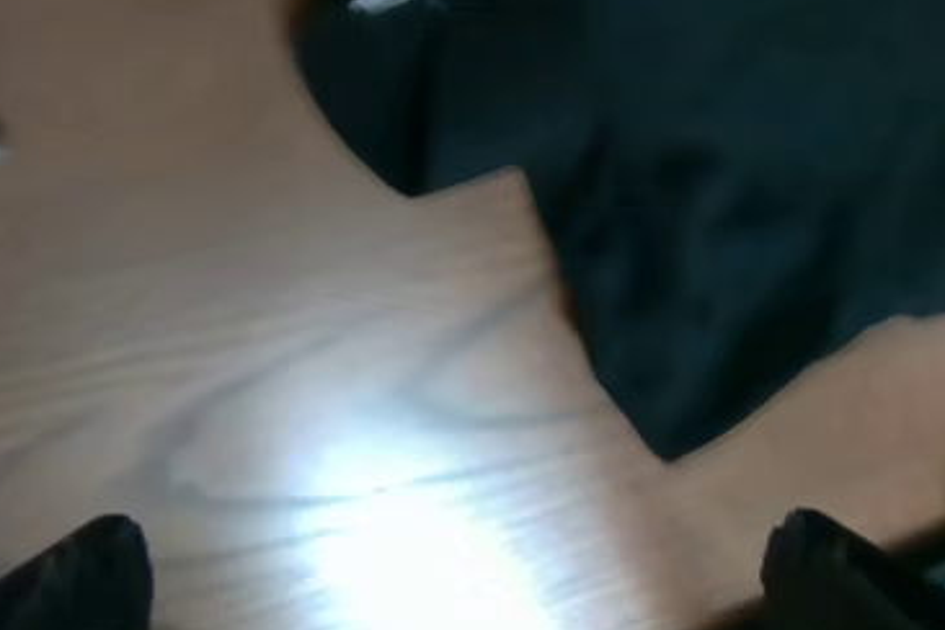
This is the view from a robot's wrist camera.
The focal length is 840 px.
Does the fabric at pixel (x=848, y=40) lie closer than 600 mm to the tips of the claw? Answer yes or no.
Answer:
Yes.
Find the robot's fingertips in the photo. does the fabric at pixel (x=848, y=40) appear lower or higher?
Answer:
Higher.
